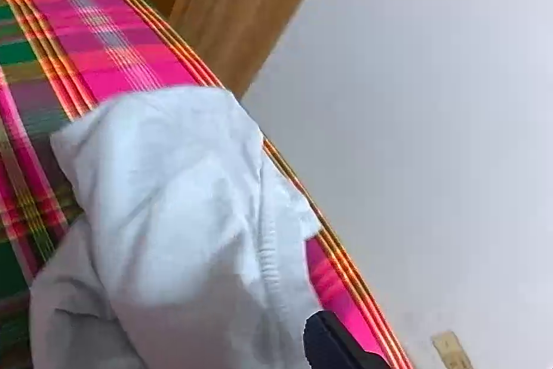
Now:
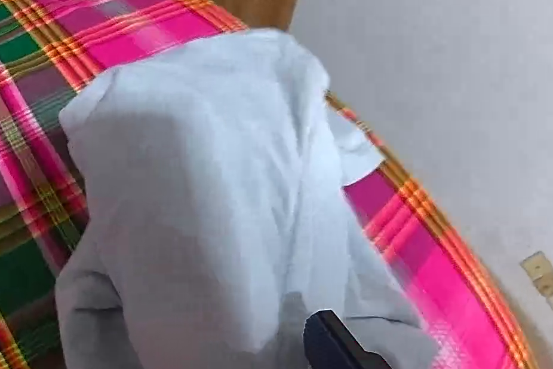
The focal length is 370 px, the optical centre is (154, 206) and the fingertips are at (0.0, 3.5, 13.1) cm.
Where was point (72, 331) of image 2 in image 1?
[52, 329]
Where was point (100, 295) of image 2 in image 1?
[78, 301]
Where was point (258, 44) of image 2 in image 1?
[230, 104]
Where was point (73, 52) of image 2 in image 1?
[68, 72]
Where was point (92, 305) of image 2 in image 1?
[71, 309]
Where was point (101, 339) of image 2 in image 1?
[73, 341]
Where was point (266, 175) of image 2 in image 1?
[234, 223]
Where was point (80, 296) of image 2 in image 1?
[64, 298]
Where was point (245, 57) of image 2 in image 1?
[220, 113]
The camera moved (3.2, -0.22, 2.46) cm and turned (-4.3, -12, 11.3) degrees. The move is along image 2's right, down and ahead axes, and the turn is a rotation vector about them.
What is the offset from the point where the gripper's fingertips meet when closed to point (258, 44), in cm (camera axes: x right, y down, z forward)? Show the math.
Same point in image 1: (230, 104)
Lens distortion: too large to triangulate
Depth by eye ≈ 22.1 cm
Right of the camera ≈ 6.9 cm
Down from the camera ≈ -10.7 cm
Offset = (right, down, depth) - fingertips = (6.9, -10.7, 22.1) - (0.0, 3.5, 13.1) = (6.9, -14.2, 9.0) cm
Between the fingers? no
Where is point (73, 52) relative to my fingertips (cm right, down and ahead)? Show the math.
Same point in image 1: (68, 72)
Lens distortion: significant, but it mostly cancels in the depth
With the camera's turn undone = (68, 72) rotated by (4.3, 12, -11.3) degrees = (118, 57)
Parallax in x = 118 - 73 = 45 px
Pixels from centre = 118 - 154 = -36 px
Depth = (focal length × move right - pixels from centre × move ahead) / parallax = (370 × 3.2 - (-36) × 2.46) / 45 = (1184 - (-88.56)) / 45 = 1272.56 / 45 = 28.3 cm
Right of the camera ≈ -6.7 cm
Down from the camera ≈ -12.8 cm
Offset = (right, down, depth) - fingertips = (-6.7, -12.8, 28.3) - (0.0, 3.5, 13.1) = (-6.7, -16.3, 15.2) cm
Between the fingers? no
